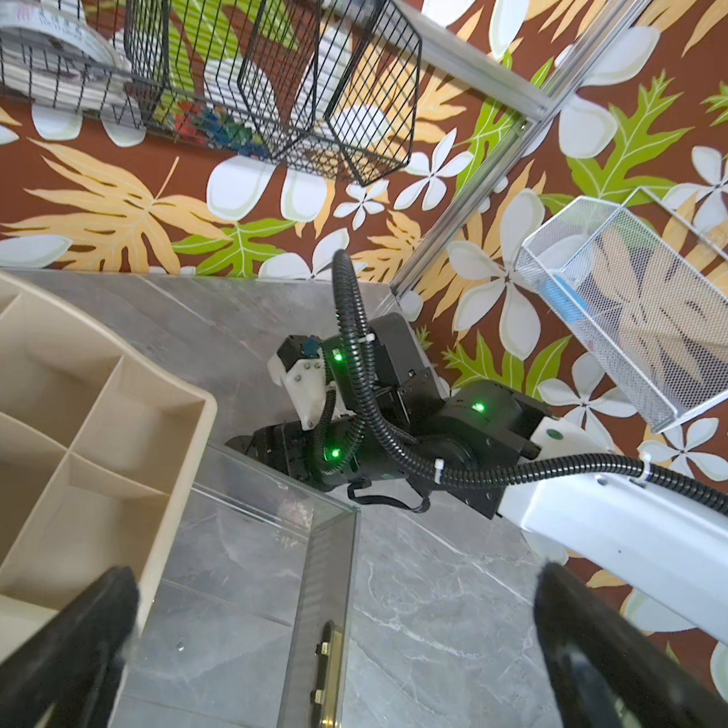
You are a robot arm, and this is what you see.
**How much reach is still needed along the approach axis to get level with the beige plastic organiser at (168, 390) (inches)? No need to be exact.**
~5 inches

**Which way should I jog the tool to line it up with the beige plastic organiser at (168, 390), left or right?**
Left

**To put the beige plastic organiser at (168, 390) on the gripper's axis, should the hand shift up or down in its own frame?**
Down

